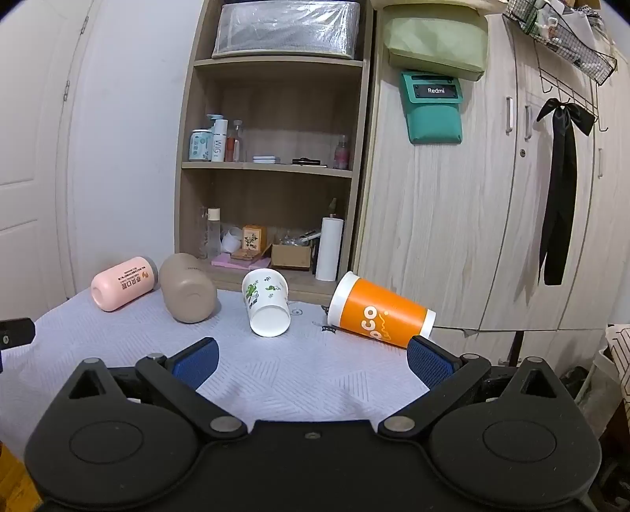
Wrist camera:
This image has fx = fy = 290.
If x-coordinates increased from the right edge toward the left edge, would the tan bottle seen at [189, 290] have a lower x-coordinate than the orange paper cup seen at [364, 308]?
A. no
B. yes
A
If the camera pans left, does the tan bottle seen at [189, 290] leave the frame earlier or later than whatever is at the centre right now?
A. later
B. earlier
A
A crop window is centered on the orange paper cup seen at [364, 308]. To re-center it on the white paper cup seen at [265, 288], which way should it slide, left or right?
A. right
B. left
B
